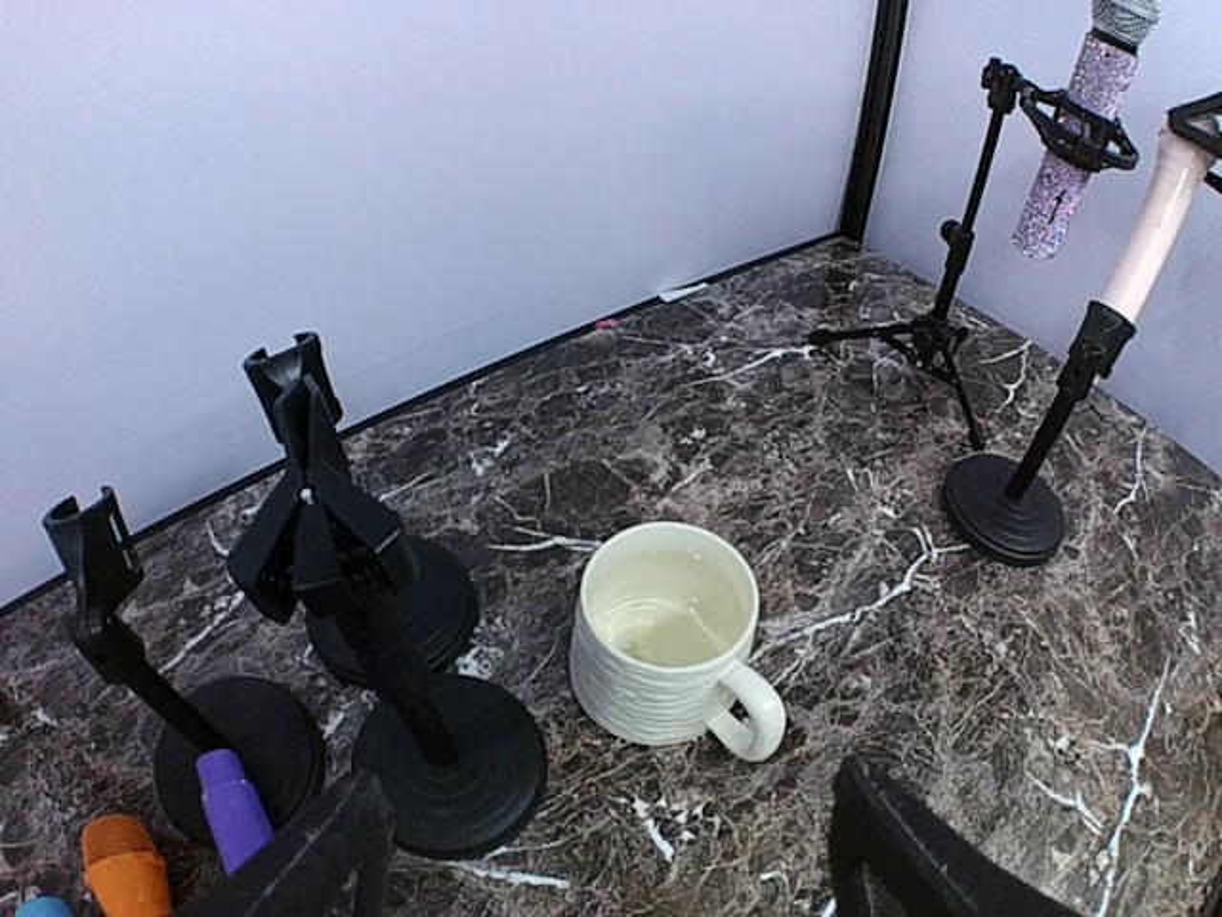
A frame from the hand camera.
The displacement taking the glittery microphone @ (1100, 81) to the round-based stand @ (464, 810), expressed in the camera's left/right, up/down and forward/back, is 403 mm to the left, 431 mm down and 5 mm forward.
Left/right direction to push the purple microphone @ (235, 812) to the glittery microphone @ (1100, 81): right.
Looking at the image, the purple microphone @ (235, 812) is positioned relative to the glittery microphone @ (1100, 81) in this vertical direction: down.
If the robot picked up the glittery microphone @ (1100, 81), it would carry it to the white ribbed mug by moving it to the left in the frame.
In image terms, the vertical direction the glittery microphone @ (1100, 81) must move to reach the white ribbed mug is down.
